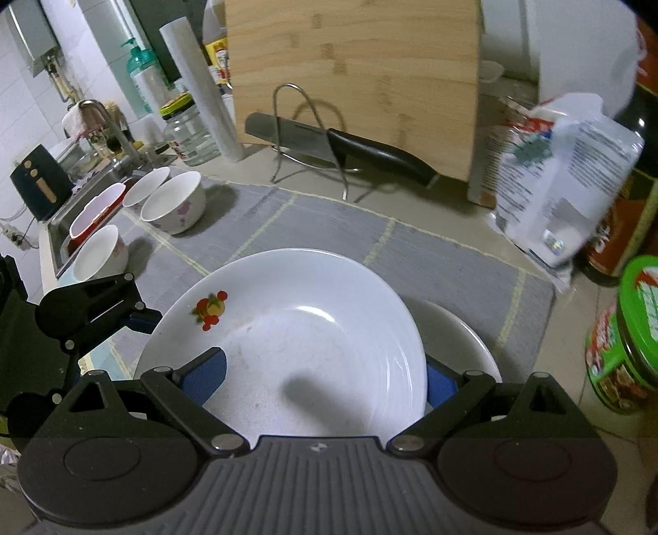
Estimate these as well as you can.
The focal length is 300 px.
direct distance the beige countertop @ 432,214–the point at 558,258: 14.7 cm
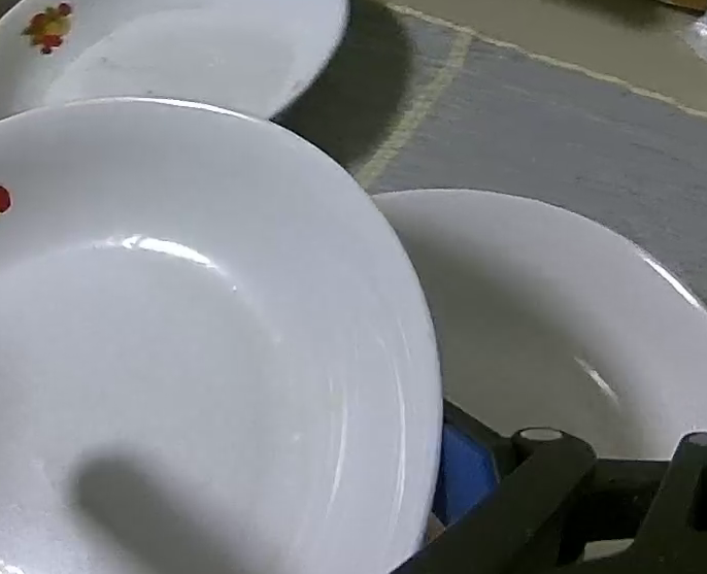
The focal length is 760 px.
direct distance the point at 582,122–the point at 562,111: 1.0 cm
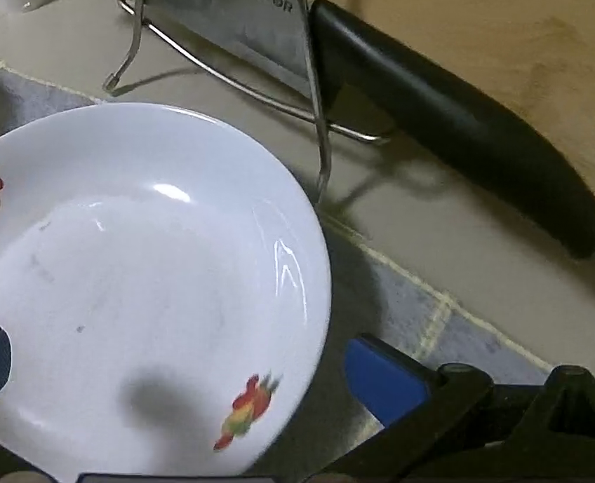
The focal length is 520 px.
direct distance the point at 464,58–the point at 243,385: 13.7 cm
